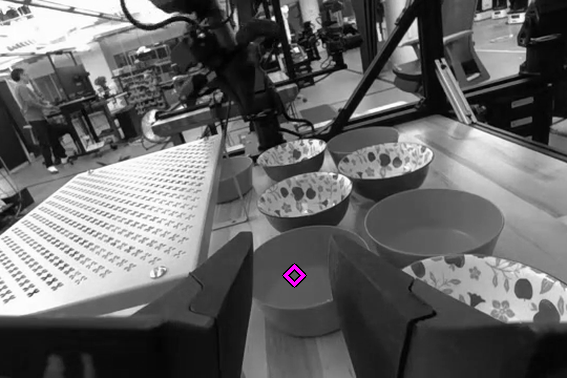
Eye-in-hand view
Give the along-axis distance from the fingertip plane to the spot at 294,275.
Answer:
Around 22.1 cm.
